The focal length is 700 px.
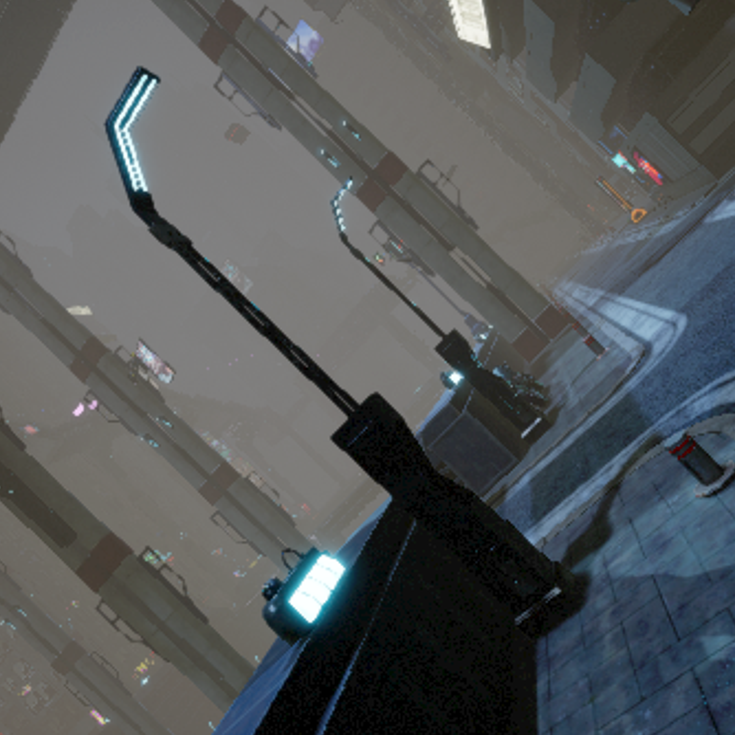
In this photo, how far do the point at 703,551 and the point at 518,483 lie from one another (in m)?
7.94

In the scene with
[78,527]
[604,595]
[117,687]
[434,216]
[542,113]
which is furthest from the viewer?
[542,113]

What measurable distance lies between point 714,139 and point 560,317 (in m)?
7.67

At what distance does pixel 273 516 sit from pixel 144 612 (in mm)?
10747

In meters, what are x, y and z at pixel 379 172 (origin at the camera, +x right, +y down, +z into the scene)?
(0.33, -7.50, 30.93)

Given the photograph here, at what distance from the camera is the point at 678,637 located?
5.25m

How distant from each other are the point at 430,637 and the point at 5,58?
40749 mm

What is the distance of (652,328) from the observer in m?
15.7

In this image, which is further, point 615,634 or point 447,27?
point 447,27

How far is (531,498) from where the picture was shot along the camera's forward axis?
12114 mm

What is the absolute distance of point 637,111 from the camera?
116ft

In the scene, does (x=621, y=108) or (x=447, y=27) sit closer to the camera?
(x=621, y=108)

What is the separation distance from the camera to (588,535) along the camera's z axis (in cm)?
851

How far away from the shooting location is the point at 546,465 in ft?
43.3

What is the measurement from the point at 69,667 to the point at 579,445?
3646 centimetres

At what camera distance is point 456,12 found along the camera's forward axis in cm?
3559

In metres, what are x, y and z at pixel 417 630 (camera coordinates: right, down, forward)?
(0.45, 2.43, 6.15)

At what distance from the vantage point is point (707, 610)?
5.27 metres

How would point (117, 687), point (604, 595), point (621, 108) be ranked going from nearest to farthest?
point (604, 595) < point (621, 108) < point (117, 687)

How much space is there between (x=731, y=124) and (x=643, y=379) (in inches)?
735

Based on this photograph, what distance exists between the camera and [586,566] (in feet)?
25.5

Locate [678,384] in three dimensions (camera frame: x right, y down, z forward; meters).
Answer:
(4.50, 0.38, 10.82)
